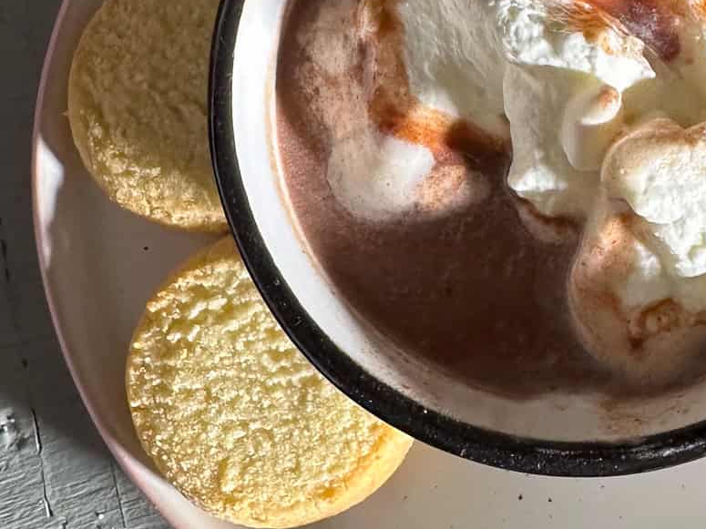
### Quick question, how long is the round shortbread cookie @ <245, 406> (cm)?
4.2cm

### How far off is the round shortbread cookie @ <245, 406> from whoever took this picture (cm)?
29.4cm

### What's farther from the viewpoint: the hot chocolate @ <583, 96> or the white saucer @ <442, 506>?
the white saucer

